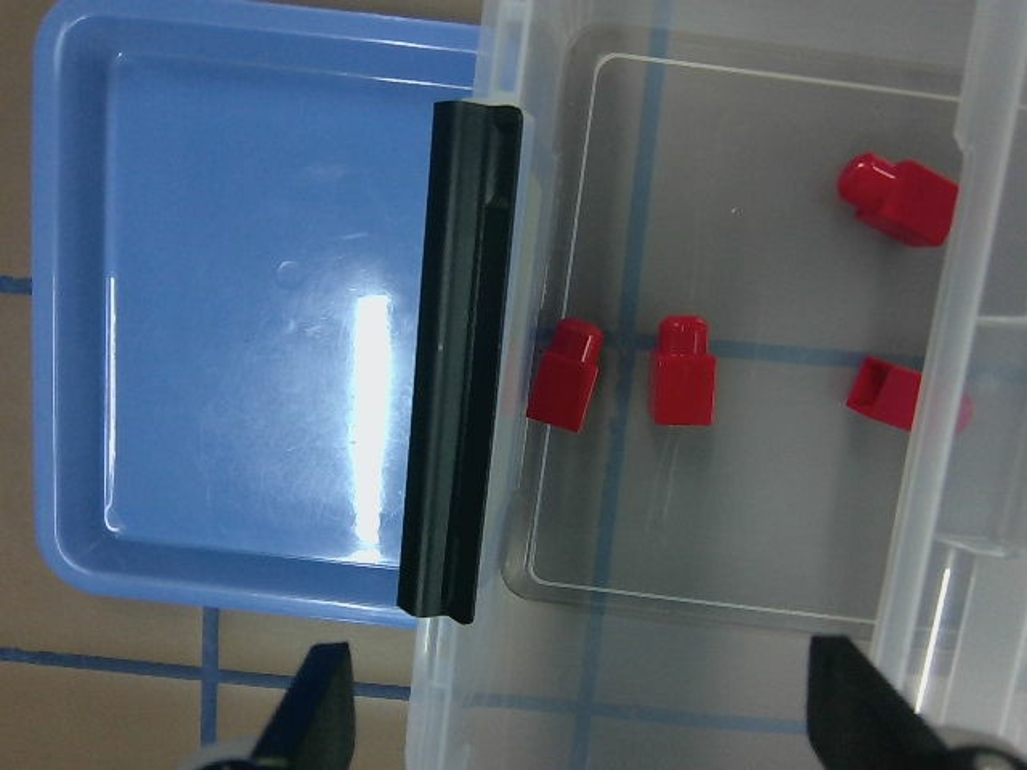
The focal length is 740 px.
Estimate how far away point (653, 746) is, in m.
0.470
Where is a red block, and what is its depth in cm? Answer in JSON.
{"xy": [901, 199], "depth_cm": 37.6}
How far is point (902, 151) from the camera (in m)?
0.404
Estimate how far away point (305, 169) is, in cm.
41.2
